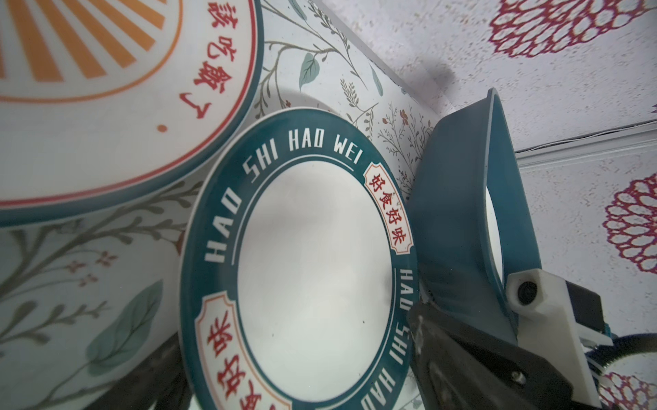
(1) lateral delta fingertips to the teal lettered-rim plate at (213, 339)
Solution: 35 mm left
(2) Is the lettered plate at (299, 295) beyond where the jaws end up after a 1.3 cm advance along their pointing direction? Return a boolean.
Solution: True
